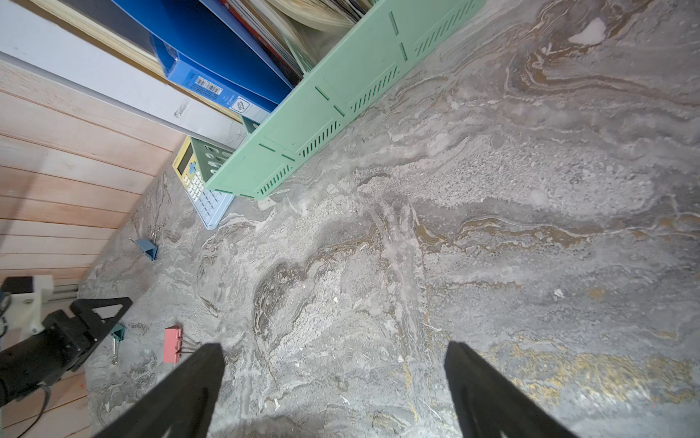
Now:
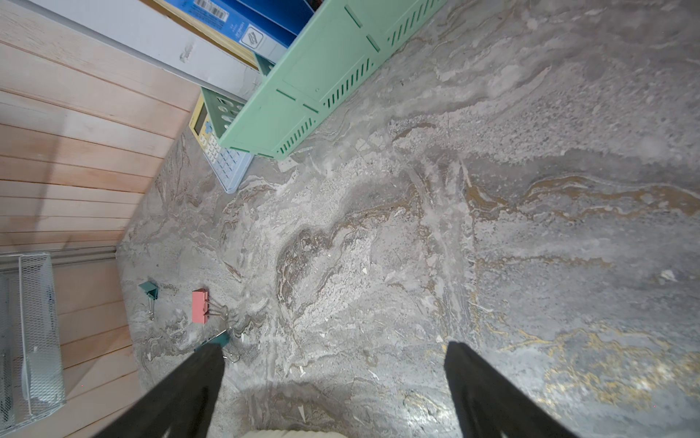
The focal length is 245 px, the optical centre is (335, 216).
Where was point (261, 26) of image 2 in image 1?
[248, 97]
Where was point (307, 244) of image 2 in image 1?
[284, 277]
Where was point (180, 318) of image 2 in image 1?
[148, 359]
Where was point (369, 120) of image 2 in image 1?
[338, 169]
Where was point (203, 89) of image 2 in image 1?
[193, 138]
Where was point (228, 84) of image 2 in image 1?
[215, 134]
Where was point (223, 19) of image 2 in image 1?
[217, 92]
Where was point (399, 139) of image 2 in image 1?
[362, 185]
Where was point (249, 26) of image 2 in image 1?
[239, 98]
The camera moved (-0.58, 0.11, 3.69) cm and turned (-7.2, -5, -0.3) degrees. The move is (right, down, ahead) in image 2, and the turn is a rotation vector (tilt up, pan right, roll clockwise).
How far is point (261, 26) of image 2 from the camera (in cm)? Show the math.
In image 1: (248, 97)
Lens distortion: small, but non-square pixels can throw off triangulation
Estimated depth ≈ 18.4 cm
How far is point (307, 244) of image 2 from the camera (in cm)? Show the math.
In image 1: (284, 277)
Lens distortion: small
With the camera's turn undone = (284, 277) rotated by (7.2, 5, 0.3) degrees = (307, 244)
Shift in x = 307 - 307 = 0 px, too small to triangulate
Estimated depth ≈ 30.1 cm
